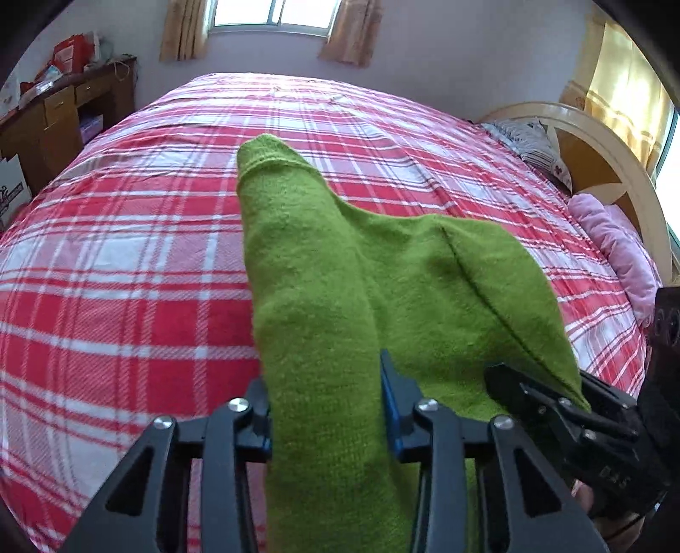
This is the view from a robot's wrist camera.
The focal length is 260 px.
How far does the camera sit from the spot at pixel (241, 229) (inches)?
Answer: approximately 7.0 inches
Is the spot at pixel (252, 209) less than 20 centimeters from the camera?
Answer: yes
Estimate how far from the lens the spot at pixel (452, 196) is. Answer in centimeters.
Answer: approximately 30.8 centimeters
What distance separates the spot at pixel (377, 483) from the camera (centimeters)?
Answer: approximately 6.8 centimeters
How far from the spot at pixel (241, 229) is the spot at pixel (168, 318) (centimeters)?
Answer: approximately 8.5 centimeters
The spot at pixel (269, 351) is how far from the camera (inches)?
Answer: approximately 3.4 inches
